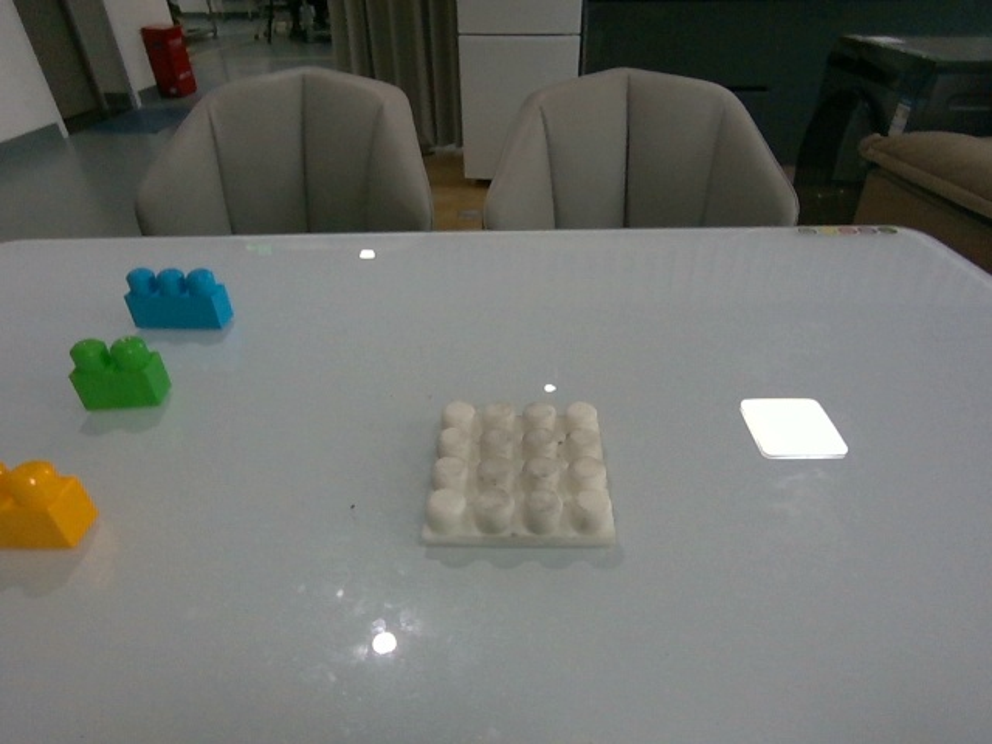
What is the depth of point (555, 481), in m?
0.419
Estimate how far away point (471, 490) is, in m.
0.418
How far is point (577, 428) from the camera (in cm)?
46.1
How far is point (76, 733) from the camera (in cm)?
30.7
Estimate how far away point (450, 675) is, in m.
0.334
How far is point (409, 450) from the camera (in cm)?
48.4
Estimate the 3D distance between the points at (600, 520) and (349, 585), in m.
0.165
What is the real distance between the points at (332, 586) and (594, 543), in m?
0.171
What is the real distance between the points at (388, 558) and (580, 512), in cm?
13.1
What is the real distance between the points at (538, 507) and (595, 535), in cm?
4.3
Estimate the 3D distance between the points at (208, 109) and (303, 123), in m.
0.148
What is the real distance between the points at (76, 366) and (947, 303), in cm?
69.8
